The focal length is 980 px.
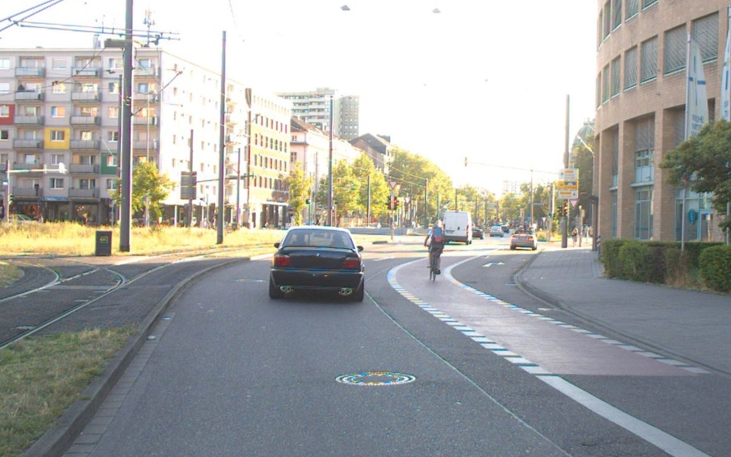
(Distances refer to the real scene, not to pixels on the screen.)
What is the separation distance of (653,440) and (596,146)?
5690 cm

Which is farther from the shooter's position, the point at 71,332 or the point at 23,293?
the point at 23,293

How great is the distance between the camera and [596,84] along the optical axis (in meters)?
61.9

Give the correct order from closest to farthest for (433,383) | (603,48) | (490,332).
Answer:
(433,383) < (490,332) < (603,48)

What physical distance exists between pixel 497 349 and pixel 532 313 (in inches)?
223

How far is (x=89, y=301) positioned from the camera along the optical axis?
57.8 ft

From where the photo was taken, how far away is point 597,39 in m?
59.3

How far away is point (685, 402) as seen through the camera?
328 inches

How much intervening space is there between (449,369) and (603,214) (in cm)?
4831

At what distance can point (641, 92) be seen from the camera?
157 feet

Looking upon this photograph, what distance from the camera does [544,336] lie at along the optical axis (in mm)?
13254

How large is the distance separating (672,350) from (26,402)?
25.9ft

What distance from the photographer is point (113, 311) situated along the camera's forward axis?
48.6 feet

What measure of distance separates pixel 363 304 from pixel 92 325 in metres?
6.31

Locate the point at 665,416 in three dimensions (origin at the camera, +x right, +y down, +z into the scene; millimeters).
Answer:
(2370, 1422, 7633)

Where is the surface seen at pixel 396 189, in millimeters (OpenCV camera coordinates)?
(2532, -3025, 79746)

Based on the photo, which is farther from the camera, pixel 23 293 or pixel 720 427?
pixel 23 293

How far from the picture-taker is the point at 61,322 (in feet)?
45.1

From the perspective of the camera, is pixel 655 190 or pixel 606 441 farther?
pixel 655 190

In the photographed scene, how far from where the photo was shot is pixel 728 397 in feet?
28.4

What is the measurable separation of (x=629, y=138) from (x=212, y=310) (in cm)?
3897

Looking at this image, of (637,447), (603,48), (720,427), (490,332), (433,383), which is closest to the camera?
(637,447)

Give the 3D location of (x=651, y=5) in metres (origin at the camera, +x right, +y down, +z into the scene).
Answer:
(13.98, -10.39, 47.09)
